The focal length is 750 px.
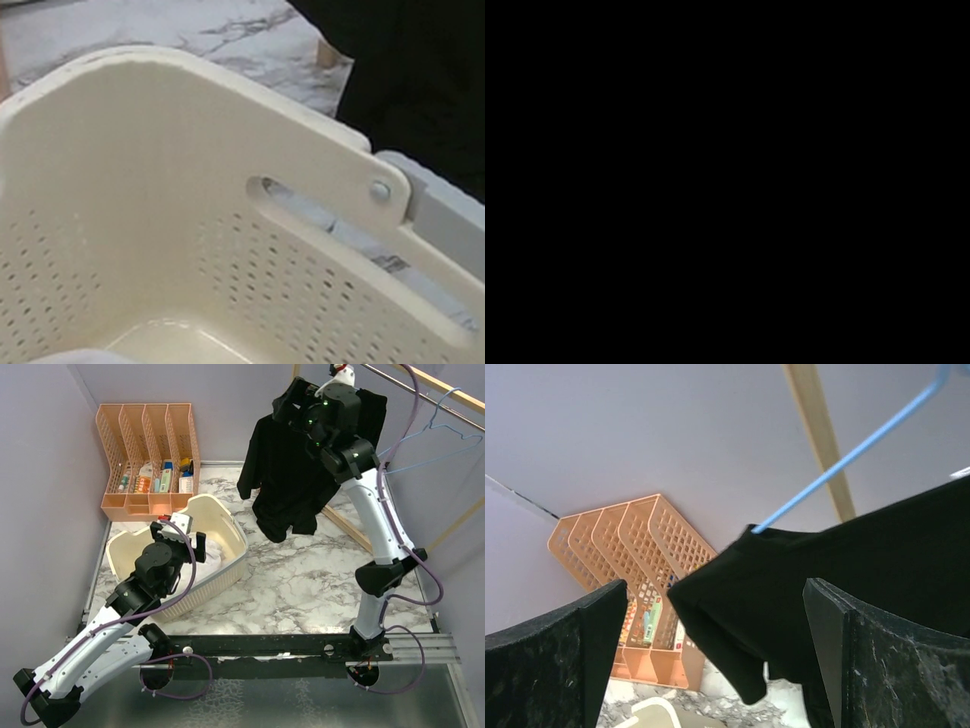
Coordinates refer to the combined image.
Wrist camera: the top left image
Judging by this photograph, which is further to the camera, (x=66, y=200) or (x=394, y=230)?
(x=66, y=200)

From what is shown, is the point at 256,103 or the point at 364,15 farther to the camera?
the point at 364,15

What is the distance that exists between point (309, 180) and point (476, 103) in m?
0.257

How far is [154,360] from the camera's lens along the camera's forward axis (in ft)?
1.394

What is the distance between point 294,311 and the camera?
1.221 ft

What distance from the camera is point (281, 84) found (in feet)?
1.933

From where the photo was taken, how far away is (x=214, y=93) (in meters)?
0.307

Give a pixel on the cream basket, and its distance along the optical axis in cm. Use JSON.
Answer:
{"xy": [184, 99], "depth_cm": 31.8}

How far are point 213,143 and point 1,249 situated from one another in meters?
0.105

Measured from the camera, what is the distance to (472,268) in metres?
0.270

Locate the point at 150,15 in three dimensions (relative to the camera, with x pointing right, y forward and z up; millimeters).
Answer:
(-78, 643, 136)

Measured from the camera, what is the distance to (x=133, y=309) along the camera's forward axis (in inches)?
16.93

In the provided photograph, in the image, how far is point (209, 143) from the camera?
32.9cm

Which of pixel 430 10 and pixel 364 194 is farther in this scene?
pixel 430 10

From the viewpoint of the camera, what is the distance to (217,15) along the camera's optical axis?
642 mm

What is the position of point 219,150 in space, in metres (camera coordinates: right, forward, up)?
(-0.011, 0.328, 0.013)

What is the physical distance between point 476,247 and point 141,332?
0.764 ft

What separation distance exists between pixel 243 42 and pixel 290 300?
0.304 metres
